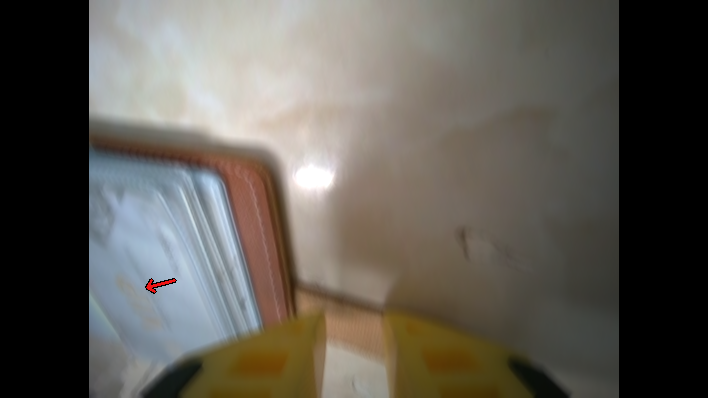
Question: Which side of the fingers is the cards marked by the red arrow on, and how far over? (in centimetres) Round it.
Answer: 7 to the left

